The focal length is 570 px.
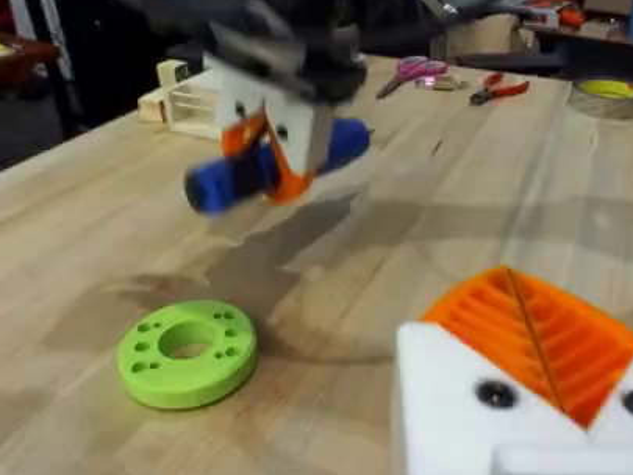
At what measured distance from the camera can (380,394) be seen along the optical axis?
0.36m

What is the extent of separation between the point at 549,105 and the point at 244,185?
558mm

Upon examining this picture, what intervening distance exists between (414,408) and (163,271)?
0.41 m

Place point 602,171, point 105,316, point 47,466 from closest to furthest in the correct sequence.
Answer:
point 47,466
point 105,316
point 602,171

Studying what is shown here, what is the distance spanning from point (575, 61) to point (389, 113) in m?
1.63

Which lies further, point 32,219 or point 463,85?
point 463,85

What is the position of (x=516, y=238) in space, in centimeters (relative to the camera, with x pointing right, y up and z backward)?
(18.4, -0.1, -50.8)

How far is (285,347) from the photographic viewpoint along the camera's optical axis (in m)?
0.41

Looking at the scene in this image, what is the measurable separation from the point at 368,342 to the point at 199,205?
0.16 meters

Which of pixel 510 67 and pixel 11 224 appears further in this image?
pixel 510 67

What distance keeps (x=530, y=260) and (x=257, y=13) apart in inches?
12.70

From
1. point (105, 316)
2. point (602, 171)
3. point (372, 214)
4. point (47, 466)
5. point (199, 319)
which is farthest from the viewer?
point (602, 171)

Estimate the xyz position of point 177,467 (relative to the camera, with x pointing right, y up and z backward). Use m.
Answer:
(-0.078, -0.130, -0.328)

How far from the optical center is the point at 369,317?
1.399ft

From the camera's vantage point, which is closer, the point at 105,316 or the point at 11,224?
the point at 105,316

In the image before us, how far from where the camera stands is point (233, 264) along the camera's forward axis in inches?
19.45

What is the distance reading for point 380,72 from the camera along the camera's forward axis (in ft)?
3.06

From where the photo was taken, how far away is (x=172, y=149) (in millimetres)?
703

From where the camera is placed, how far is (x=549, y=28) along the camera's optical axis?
79.11 inches

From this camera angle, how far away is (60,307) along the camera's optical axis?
45.6 cm

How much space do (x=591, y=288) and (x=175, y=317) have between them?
323mm

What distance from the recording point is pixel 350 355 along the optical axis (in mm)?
394

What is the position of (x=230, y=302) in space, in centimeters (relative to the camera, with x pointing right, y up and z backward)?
(-6.6, -5.1, -45.1)
